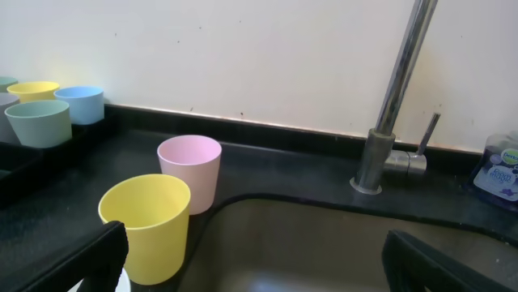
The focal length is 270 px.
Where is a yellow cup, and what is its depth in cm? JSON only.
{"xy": [146, 202], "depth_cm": 27.1}
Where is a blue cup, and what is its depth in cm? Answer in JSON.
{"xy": [85, 110], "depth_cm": 45.6}
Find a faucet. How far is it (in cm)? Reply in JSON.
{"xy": [382, 158], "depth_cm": 38.1}
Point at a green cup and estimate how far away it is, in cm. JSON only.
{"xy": [38, 118], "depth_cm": 36.4}
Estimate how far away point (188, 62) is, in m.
0.474
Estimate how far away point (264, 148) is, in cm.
51.1
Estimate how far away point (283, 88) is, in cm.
47.0
